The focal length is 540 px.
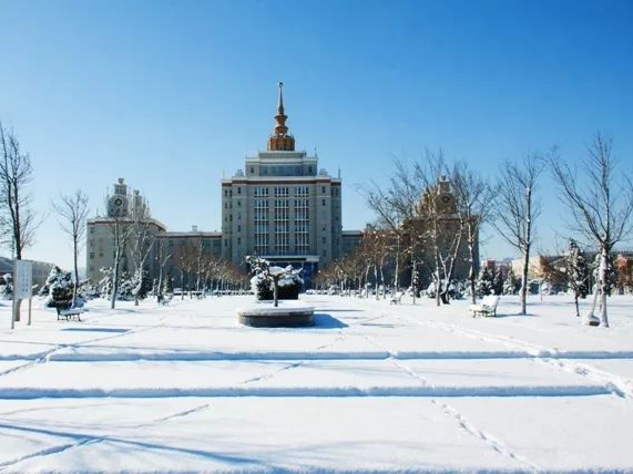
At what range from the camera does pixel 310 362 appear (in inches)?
372

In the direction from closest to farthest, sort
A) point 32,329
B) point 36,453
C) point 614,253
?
point 36,453, point 32,329, point 614,253

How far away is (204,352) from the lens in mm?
10014

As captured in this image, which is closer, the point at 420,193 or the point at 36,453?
the point at 36,453

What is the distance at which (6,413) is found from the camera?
235 inches

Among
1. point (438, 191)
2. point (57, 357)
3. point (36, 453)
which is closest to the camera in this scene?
point (36, 453)

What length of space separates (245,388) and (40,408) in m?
2.51

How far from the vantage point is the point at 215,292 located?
245 feet

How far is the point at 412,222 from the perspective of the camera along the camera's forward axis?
1278 inches

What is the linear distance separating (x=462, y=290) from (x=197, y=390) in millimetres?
59750

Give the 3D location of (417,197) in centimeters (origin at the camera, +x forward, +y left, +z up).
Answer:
(3089, -564, 221)

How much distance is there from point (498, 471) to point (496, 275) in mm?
60089

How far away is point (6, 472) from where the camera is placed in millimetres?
4148

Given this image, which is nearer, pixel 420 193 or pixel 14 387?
pixel 14 387

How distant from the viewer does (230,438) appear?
202 inches

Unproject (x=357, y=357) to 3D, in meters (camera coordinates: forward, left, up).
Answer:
(10.02, -0.75, -2.21)

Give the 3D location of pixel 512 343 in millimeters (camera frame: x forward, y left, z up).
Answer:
(11516, -4053, -2219)

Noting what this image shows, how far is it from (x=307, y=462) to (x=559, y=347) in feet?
26.2

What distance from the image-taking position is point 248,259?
95.6ft

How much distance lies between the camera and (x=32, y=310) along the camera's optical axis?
87.0ft

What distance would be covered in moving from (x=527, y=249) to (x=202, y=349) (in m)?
17.5

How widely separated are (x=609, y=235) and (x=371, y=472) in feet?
53.1

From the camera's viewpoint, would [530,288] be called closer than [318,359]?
No
